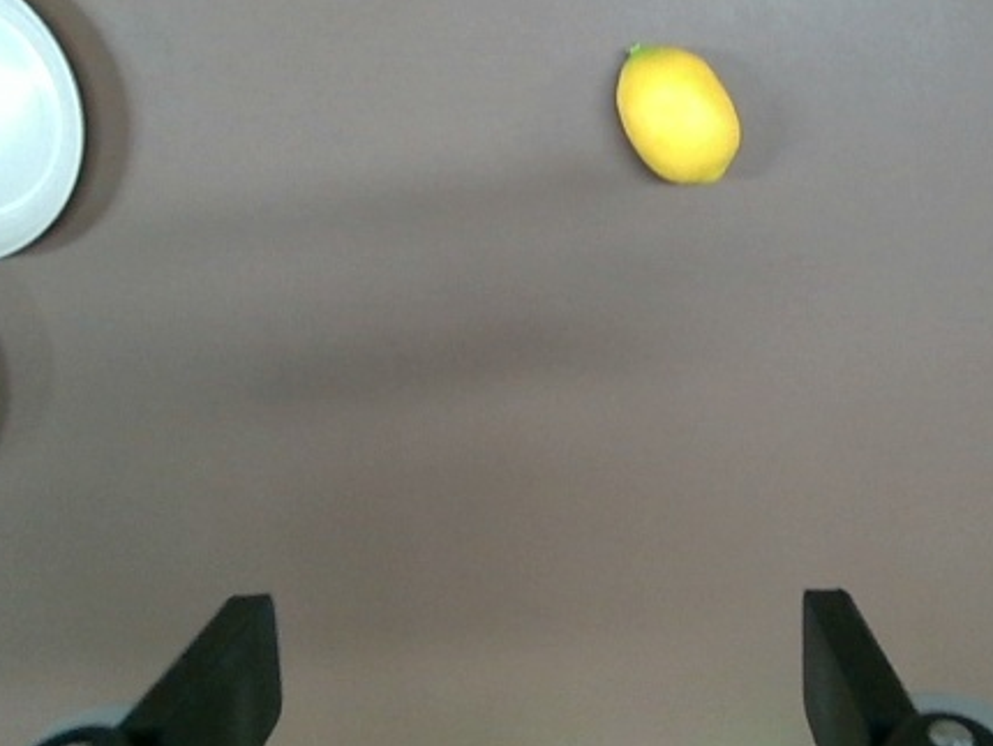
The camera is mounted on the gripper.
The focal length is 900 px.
For the yellow lemon, what's the left/right correction for the gripper? Give it in mm. Roughly is fine. Tell me briefly. Looks like 58 mm right.
How far to go forward till I'm level with the yellow lemon? Give it in mm. Roughly is fine. Tell me briefly. Looks like 367 mm.
